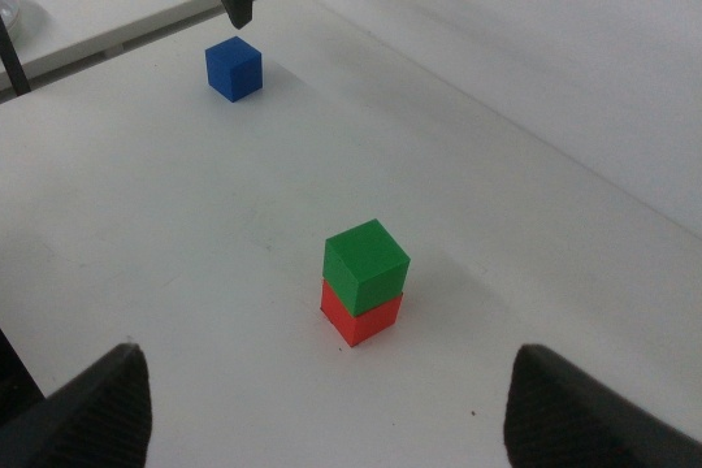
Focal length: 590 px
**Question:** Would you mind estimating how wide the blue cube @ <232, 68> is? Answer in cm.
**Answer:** I'd put it at 8 centimeters.

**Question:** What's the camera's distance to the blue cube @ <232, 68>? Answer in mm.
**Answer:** The camera is 699 millimeters from the blue cube @ <232, 68>.

